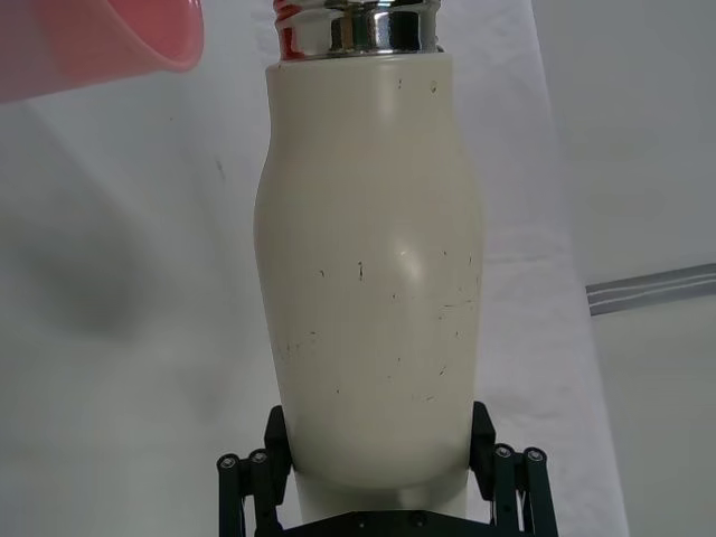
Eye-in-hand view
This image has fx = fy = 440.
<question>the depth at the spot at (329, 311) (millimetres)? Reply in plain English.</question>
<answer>Along the camera's viewing axis, the spot at (329, 311) is 112 mm out.</answer>
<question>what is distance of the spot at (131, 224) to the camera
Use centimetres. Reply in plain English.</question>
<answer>Relative to the camera, the spot at (131, 224) sits at a depth of 22.2 cm.</answer>
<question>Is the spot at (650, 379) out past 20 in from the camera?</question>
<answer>yes</answer>
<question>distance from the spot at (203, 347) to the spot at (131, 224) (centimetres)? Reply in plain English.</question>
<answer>The spot at (203, 347) and the spot at (131, 224) sit about 8.2 cm from each other.</answer>
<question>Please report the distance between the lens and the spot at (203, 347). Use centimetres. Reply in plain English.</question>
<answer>The spot at (203, 347) sits 26.1 cm from the camera.</answer>
